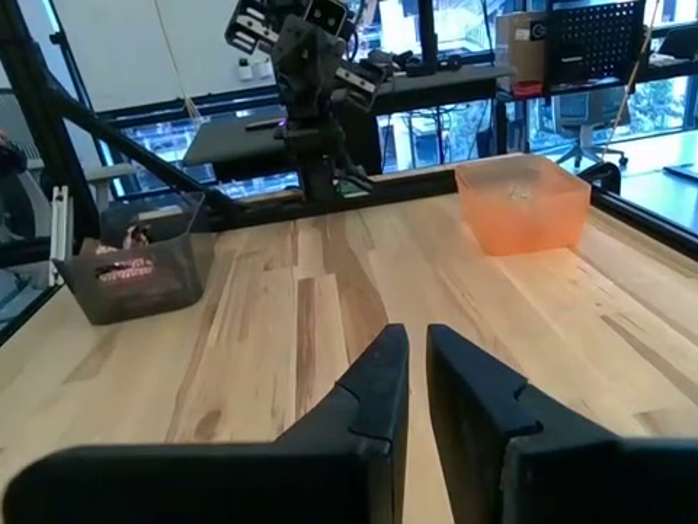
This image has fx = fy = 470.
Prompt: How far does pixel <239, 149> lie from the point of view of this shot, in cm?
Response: 105.6cm

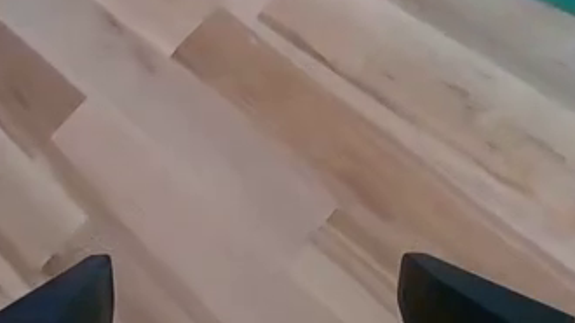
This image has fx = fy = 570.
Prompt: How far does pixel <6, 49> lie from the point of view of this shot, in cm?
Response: 30.9cm

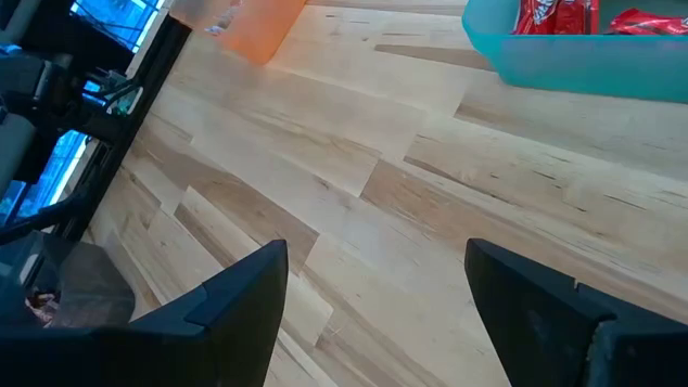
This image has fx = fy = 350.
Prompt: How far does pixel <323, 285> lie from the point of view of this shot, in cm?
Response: 29.8cm

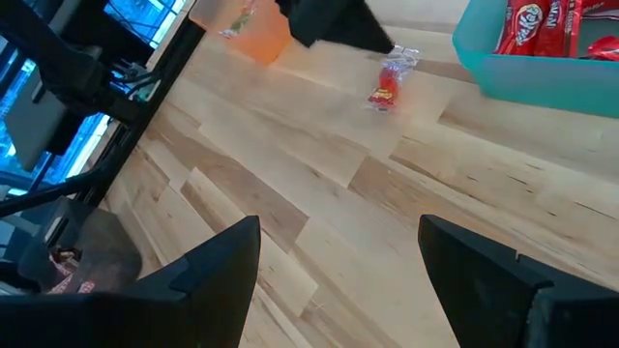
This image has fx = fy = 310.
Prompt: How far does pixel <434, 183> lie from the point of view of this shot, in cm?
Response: 26.1cm

